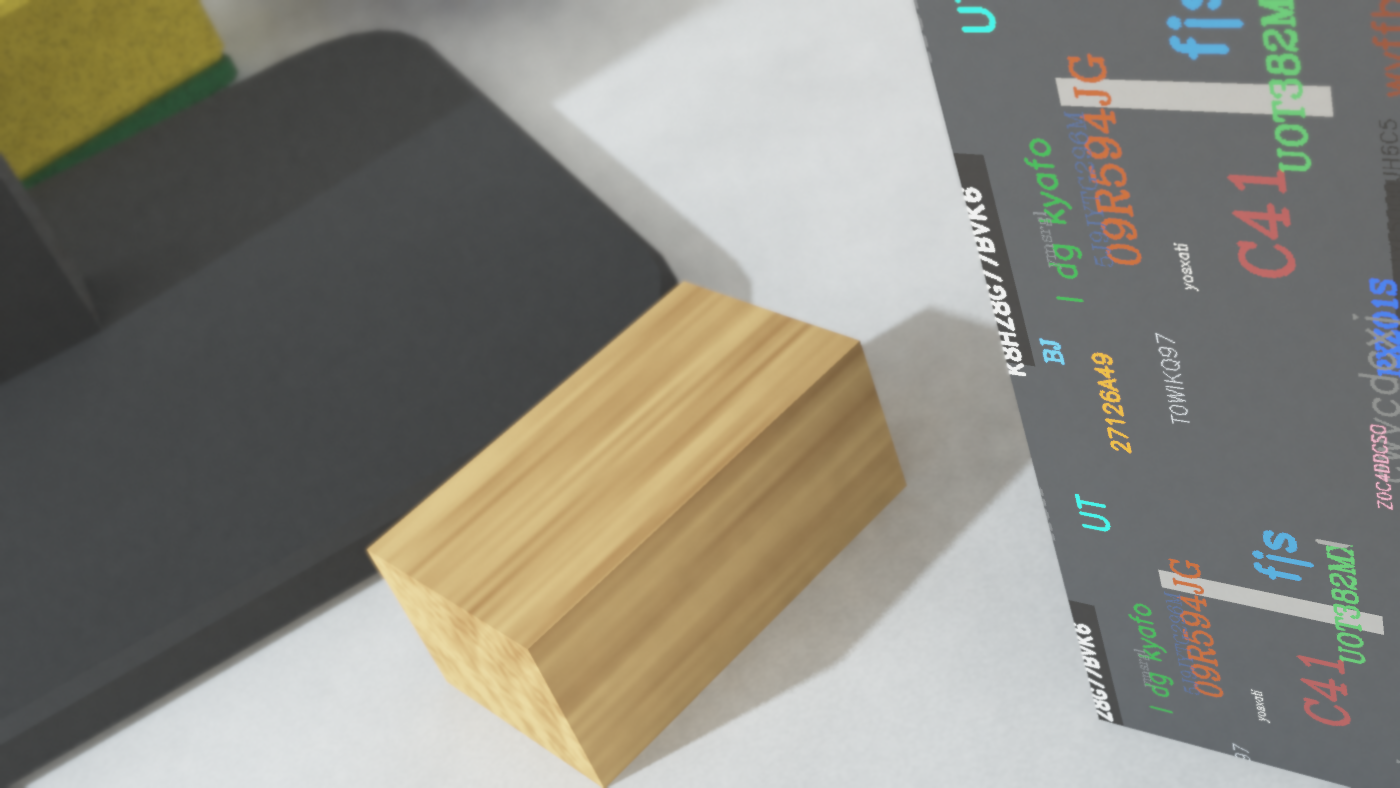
1. Let me know the depth of pixel 753,499. Report lengths in cm. No need to be exact. Tell me briefly.
About 20 centimeters from the camera.
2. Quick one: the block seen at 645,523 or pixel 1271,610, which is farther out from the camera? Answer in a sentence.
The block seen at 645,523 is further.
3. Please tell me the depth of pixel 1363,629 as seen from the camera. Report lengths in cm. No need to be exact. Answer in a sentence.
It's about 15 centimeters away.
4. Determine the distance from the block seen at 645,523 to pixel 18,494. Report lengths in cm. No need to be exact. Tell me briefly.
Around 12 centimeters, point to point.
5. I'd like to know the distance between pixel 589,352 and pixel 279,96. Report lengths in cm. No need to be exact. Tell me briefly.
~14 centimeters
